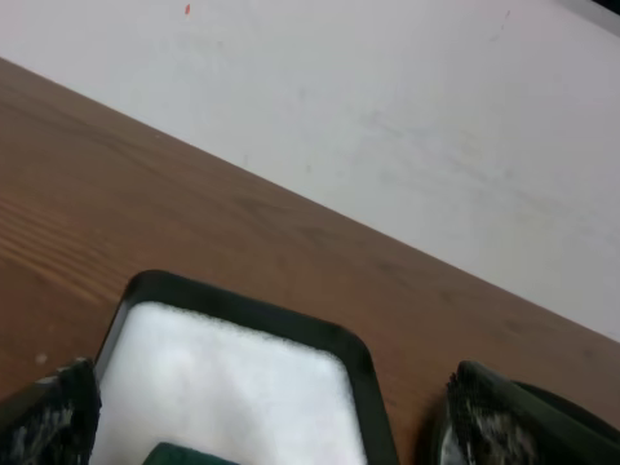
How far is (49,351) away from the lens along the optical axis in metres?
0.25

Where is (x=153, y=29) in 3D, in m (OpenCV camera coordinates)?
(-0.201, -0.260, 0.518)

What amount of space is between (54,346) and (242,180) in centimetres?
35.7

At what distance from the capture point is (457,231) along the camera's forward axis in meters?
0.63

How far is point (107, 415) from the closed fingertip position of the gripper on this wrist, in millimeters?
172

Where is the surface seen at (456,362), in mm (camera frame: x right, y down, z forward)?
(152, 136, 451)

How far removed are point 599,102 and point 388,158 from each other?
26.3 centimetres

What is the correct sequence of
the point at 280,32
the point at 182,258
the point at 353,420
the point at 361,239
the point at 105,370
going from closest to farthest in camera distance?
1. the point at 105,370
2. the point at 353,420
3. the point at 182,258
4. the point at 280,32
5. the point at 361,239

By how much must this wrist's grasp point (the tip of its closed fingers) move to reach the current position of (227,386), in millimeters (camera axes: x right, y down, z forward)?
(-45, 67, 176)

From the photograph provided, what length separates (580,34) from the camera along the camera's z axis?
51.6cm

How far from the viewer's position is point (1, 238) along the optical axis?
297 mm

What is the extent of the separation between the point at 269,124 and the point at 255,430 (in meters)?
0.41

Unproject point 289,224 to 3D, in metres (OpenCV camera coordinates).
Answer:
(-0.026, -0.011, 0.530)

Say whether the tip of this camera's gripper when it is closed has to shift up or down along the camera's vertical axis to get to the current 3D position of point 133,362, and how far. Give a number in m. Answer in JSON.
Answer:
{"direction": "down", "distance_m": 0.046}

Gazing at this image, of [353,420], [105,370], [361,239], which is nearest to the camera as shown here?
[105,370]

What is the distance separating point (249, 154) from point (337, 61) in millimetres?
170

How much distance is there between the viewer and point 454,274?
0.64 meters

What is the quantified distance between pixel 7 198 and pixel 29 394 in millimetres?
340

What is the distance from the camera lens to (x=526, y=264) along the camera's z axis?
0.65m

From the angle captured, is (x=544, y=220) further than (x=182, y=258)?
Yes

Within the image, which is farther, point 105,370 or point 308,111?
point 308,111

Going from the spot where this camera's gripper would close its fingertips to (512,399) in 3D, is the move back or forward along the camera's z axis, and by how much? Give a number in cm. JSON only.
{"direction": "back", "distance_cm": 1.8}

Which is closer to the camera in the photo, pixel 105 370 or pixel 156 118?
pixel 105 370

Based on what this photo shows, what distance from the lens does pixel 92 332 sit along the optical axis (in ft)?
0.89

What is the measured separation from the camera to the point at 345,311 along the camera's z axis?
0.43m

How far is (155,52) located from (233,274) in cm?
33.3

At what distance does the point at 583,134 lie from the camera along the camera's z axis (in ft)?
1.85
